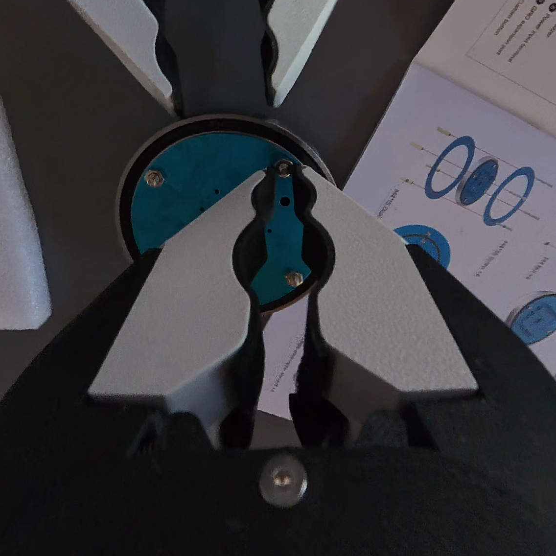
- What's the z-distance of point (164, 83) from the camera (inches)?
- 4.8 inches.
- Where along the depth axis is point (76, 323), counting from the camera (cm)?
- 8.1 centimetres.
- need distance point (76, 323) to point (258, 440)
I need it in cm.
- 21.7 centimetres.
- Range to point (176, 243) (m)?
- 0.098 metres.
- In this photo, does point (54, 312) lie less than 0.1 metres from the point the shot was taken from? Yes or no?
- No.
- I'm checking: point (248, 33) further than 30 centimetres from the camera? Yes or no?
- No.
